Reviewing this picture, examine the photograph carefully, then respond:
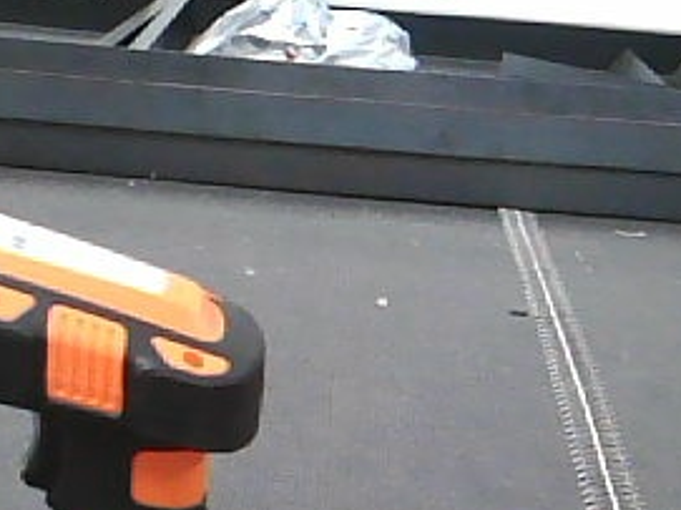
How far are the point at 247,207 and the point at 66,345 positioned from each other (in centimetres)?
61.3

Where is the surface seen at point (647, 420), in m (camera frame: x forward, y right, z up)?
(0.666, 0.164, -0.089)

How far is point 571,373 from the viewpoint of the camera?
28.09 inches

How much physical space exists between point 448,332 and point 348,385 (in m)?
0.100

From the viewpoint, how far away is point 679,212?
96.9 cm

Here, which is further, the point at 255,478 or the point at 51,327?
the point at 255,478

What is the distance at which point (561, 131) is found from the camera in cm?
95.7

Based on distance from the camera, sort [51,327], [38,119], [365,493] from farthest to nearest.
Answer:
[38,119] > [365,493] > [51,327]

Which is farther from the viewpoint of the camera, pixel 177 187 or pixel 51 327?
pixel 177 187

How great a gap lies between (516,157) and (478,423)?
360 millimetres

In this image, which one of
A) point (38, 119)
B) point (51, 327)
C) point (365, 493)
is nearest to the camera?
point (51, 327)

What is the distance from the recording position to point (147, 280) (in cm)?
35.1

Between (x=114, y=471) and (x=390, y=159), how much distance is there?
25.03 inches

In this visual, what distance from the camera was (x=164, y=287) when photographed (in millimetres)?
352

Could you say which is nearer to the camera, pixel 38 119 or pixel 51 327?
pixel 51 327

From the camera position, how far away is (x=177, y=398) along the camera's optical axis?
332 mm

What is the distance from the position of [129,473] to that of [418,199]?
642 mm

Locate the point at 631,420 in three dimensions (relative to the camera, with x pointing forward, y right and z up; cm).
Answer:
(66.5, 15.6, -8.9)

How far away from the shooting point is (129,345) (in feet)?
1.085

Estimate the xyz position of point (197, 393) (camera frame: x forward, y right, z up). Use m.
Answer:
(0.333, -0.038, -0.037)

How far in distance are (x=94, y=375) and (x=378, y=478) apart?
0.285 metres

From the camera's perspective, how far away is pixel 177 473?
35.6cm

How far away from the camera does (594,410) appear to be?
2.211 feet
